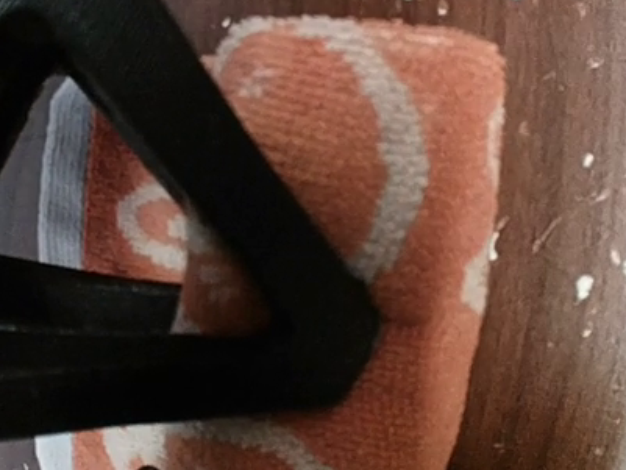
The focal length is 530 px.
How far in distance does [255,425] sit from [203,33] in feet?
0.295

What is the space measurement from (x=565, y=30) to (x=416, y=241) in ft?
0.172

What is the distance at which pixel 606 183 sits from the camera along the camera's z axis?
83 millimetres

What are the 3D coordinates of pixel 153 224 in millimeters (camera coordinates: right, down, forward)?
(-33, -2, 105)

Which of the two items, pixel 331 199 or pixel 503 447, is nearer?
pixel 331 199

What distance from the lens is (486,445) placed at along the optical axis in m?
0.095

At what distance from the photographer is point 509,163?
0.295 ft

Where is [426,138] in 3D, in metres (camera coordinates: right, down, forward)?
(0.014, -0.012, 0.063)

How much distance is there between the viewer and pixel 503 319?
0.092 m

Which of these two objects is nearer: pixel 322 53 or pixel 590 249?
pixel 322 53

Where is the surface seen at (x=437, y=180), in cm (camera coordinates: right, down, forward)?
(1.6, -0.7, 6.5)

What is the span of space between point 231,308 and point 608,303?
2.58 inches

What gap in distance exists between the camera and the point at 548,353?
8.9 centimetres

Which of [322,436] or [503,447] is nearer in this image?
[322,436]

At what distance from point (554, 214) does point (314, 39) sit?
0.054 meters

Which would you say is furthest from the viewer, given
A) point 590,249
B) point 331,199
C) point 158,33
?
point 590,249

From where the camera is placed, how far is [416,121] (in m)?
0.063

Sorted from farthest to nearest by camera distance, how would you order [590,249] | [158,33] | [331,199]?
[590,249] > [331,199] > [158,33]

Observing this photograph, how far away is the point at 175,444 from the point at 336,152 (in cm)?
5.1

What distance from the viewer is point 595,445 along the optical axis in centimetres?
8.5

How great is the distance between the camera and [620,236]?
0.269 feet

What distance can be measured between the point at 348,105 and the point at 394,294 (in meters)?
0.025

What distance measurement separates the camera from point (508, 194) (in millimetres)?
91
